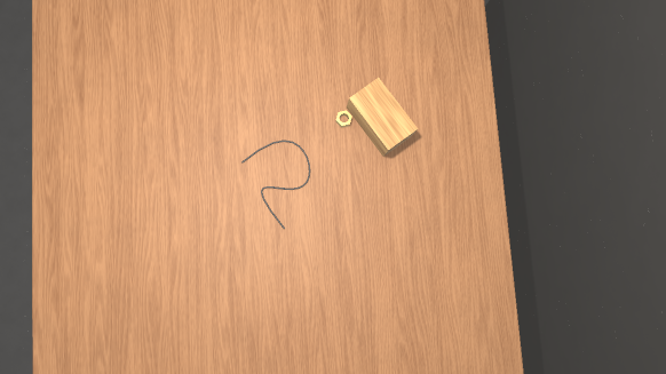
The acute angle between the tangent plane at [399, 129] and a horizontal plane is 0°.
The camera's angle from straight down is 9°.
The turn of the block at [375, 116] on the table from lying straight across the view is 54°.
